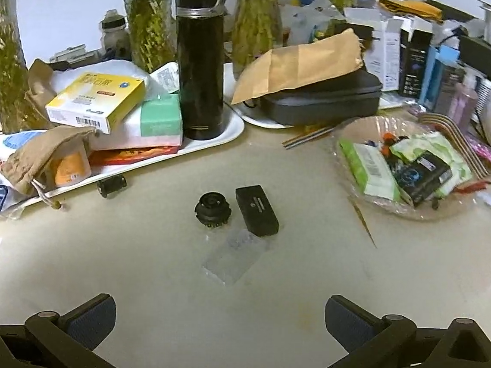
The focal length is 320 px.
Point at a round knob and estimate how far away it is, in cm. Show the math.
Pixel: (212, 210)
Edges: (204, 194), (220, 226)
Apparent size = sqrt((220 - 204)^2 + (226 - 194)^2) = 36 px
True size ≈ 4.1 cm
Distance from the camera = focal length * true size / apparent size = 320 * 4.1 / 36 = 36.4 cm
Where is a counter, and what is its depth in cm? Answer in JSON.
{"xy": [148, 274], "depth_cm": 32.1}
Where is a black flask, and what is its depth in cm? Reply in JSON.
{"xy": [201, 58], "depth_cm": 39.6}
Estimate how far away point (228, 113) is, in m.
0.517
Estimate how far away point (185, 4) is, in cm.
34.1
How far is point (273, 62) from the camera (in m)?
0.443
